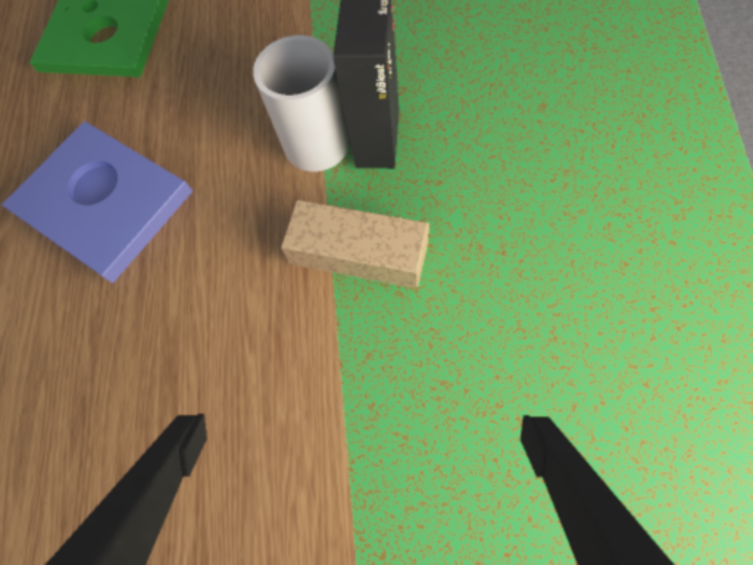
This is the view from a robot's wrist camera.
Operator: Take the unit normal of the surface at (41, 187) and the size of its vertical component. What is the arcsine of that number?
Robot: about 90 degrees
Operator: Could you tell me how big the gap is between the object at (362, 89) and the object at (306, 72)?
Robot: about 0.005 meters
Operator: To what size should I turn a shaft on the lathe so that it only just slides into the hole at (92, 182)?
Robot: about 0.036 meters
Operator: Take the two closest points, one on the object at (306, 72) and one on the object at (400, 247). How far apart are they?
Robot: about 0.038 meters
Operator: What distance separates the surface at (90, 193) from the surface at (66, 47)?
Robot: about 0.140 meters
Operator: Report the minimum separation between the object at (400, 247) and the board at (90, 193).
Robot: about 0.086 meters
